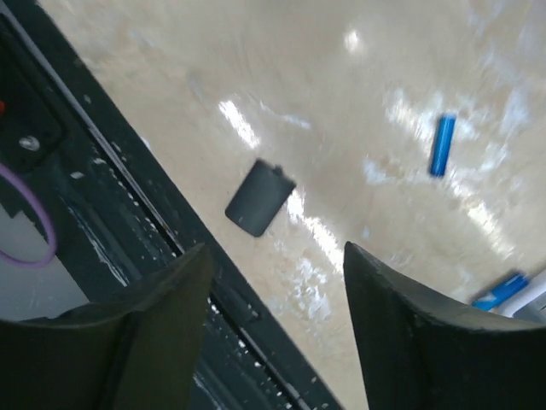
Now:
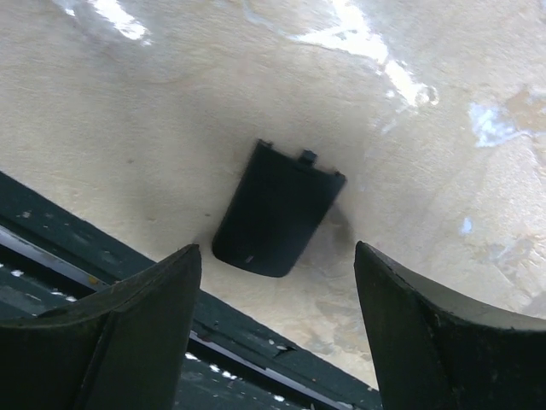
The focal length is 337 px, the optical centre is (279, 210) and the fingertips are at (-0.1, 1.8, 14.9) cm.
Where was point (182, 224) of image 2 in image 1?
[215, 195]
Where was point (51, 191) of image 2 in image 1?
[165, 169]
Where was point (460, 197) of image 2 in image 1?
[360, 212]
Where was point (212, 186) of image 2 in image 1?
[233, 178]
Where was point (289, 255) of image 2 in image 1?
[262, 223]
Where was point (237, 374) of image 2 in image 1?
[221, 311]
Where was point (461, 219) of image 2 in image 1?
[362, 227]
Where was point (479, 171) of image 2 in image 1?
[370, 198]
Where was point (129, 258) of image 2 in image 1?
[186, 217]
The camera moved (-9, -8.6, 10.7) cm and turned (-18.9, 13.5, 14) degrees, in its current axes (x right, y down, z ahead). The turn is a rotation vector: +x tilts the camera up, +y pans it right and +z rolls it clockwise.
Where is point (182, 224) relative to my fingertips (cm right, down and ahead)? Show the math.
In image 1: (215, 195)
Lens distortion: small
Corrected for the turn = (215, 195) rotated by (18.9, -13.5, -14) degrees = (103, 102)
Shift in y = 102 − 224 = -122 px
Pixels from centre = 102 − 210 = -108 px
Depth = (focal length × move down − pixels from centre × move ahead) ÷ shift = (337 × (-8.6) − (-108) × 10.7) ÷ (-122) = (-2898.2 − (-1155.6)) ÷ (-122) = -1742.6 ÷ (-122) = 14.3 cm
Right of the camera = (x − centre x) × depth ÷ focal length = (182 − 279) × 14.3 ÷ 337 = -4.1 cm
Down from the camera = (y − centre y) × depth ÷ focal length = (224 − 210) × 14.3 ÷ 337 = 0.6 cm
From the fingertips = (right, down, depth) − fingertips = (-4.1, 0.6, 14.3) − (-0.1, 1.8, 14.9) = (-4.0, -1.2, -0.6) cm
Between the fingers? maybe
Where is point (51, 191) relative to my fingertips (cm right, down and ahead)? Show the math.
In image 1: (165, 169)
Lens distortion: small
Corrected for the turn = (165, 169) rotated by (18.9, -13.5, -14) degrees = (27, 82)
Shift in y = 82 − 191 = -109 px
Pixels from centre = 82 − 210 = -128 px
Depth = (focal length × move down − pixels from centre × move ahead) ÷ shift = (337 × (-8.6) − (-128) × 10.7) ÷ (-109) = (-2898.2 − (-1369.6)) ÷ (-109) = -1528.6 ÷ (-109) = 14.0 cm
Right of the camera = (x − centre x) × depth ÷ focal length = (51 − 279) × 14.0 ÷ 337 = -9.5 cm
Down from the camera = (y − centre y) × depth ÷ focal length = (191 − 210) × 14.0 ÷ 337 = -0.8 cm
From the fingertips = (right, down, depth) − fingertips = (-9.5, -0.8, 14.0) − (-0.1, 1.8, 14.9) = (-9.4, -2.6, -0.9) cm
Between the fingers? no
